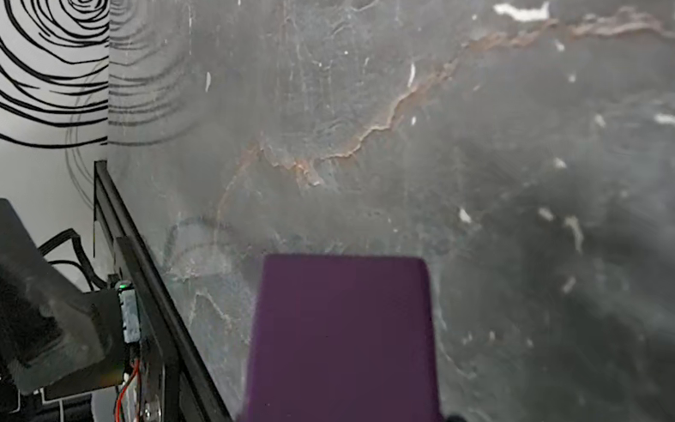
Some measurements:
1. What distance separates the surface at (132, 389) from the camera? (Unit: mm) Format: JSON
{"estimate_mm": 424}
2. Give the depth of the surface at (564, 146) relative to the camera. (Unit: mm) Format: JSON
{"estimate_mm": 99}
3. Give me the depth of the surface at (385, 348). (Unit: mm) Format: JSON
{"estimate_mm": 94}
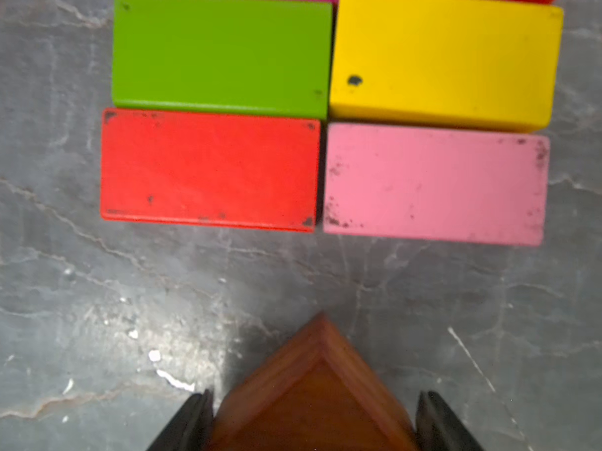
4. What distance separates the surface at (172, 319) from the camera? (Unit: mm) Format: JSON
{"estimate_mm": 110}
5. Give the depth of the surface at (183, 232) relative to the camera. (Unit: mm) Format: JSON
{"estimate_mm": 109}
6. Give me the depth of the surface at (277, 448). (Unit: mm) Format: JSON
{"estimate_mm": 79}
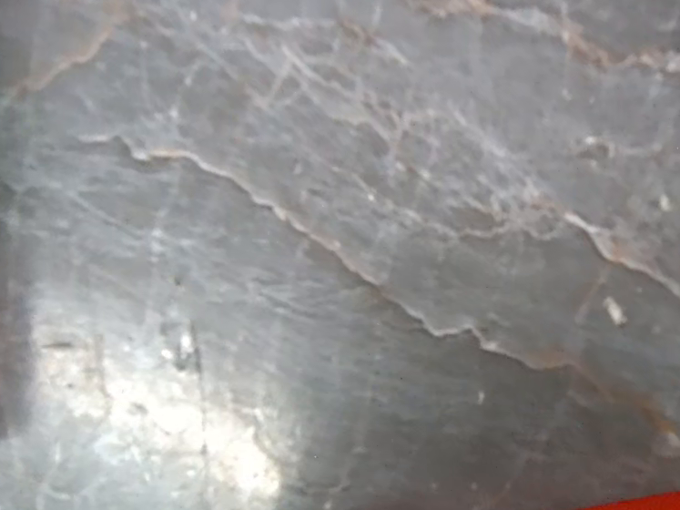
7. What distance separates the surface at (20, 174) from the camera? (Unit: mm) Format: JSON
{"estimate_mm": 104}
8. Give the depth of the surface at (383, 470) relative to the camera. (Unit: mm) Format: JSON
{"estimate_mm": 96}
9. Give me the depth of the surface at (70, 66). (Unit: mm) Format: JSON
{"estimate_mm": 101}
